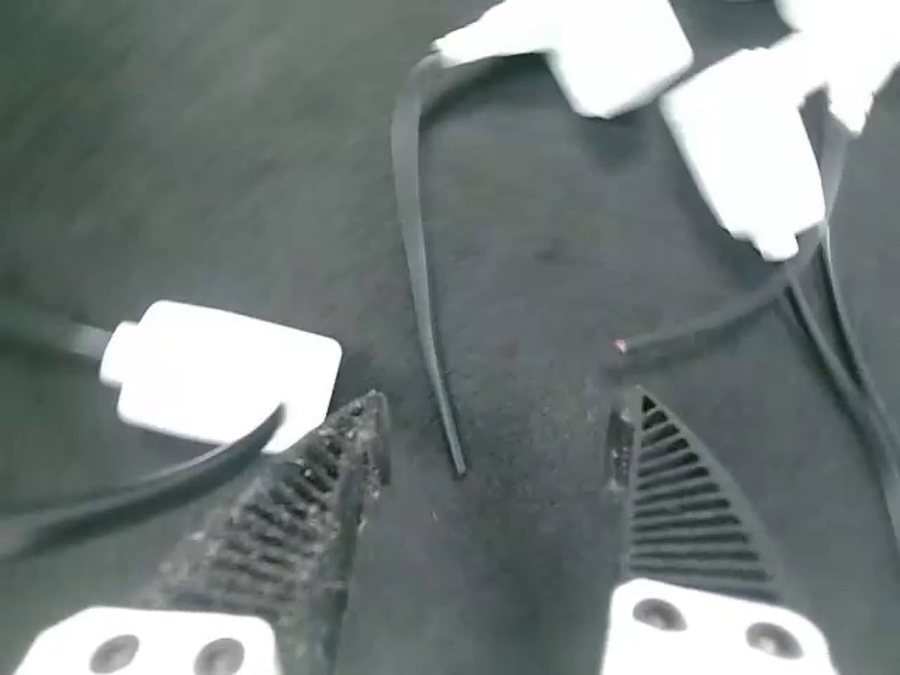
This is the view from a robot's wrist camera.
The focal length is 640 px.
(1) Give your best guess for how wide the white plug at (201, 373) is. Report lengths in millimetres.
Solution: I'd put it at 36 mm.
